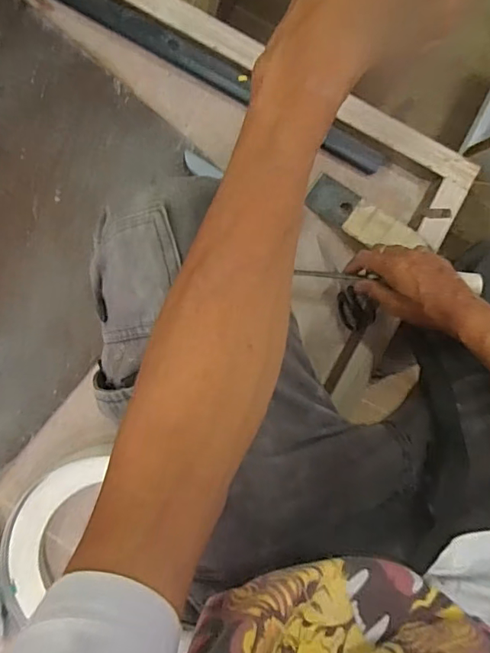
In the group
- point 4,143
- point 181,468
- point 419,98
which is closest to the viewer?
point 181,468

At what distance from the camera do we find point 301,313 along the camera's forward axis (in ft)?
2.303

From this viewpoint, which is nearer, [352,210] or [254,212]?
[254,212]

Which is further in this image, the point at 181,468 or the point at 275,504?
the point at 275,504

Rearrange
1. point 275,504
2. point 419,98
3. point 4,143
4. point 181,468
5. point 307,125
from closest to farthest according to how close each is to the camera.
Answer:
1. point 307,125
2. point 181,468
3. point 275,504
4. point 4,143
5. point 419,98

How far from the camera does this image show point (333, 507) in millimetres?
423

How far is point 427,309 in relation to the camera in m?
0.515

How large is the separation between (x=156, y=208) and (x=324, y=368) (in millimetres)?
456

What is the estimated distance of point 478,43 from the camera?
3.416 feet

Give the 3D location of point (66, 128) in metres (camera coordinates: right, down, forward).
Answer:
(-0.238, -0.265, 0.630)

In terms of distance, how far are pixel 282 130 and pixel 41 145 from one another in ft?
1.660

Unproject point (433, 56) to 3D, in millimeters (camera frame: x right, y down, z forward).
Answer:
(394, -566, 1021)

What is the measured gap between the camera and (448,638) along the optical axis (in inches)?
13.18

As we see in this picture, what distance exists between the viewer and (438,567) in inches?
16.43

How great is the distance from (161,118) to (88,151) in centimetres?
10.7

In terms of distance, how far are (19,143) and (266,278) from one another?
0.524 meters

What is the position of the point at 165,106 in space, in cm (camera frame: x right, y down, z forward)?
(-11.0, -30.6, 65.9)

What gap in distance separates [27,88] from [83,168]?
0.436 ft

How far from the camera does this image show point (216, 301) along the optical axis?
0.831 ft

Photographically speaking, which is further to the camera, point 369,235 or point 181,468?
point 369,235

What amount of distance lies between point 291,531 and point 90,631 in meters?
0.207

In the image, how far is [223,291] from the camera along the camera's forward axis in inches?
9.93

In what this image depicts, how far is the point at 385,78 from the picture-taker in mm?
1002
